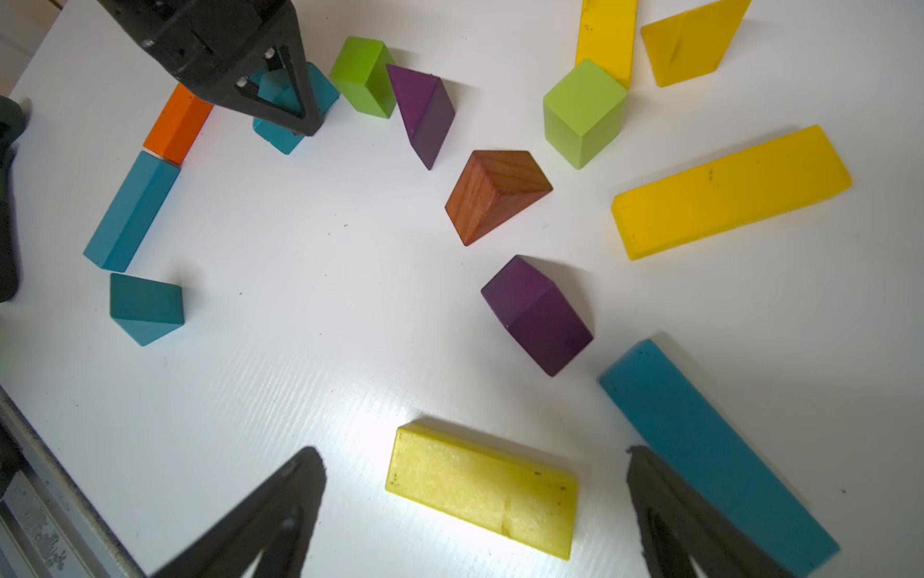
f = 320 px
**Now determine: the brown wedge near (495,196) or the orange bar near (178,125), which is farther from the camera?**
The orange bar

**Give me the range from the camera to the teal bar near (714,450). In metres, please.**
0.132 metres

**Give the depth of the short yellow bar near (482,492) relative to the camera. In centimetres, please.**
15.0 centimetres

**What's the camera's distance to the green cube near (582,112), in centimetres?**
15.9 centimetres

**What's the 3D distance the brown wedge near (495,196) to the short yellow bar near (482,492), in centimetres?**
13.2 centimetres

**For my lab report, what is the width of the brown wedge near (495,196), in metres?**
0.037 metres

